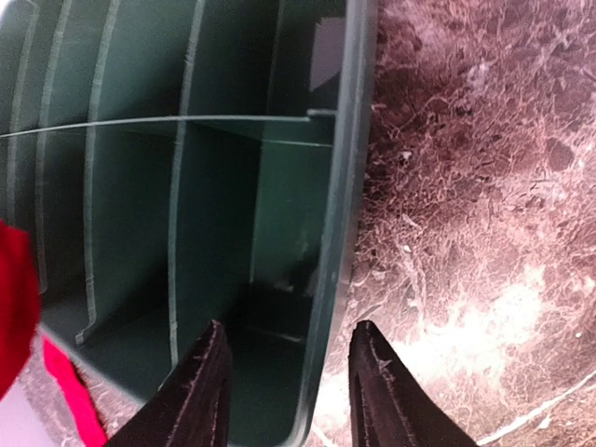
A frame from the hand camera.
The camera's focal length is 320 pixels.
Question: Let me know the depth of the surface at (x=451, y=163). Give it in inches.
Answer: 5.3 inches

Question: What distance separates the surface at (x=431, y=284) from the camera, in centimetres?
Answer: 14.4 centimetres

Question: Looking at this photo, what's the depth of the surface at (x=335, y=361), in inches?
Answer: 6.6 inches

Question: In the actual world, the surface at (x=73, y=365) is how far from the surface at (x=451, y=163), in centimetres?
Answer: 40.1 centimetres

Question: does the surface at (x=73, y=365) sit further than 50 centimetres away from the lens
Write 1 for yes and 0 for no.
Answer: 0

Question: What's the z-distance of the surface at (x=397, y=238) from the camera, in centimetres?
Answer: 14.8 centimetres

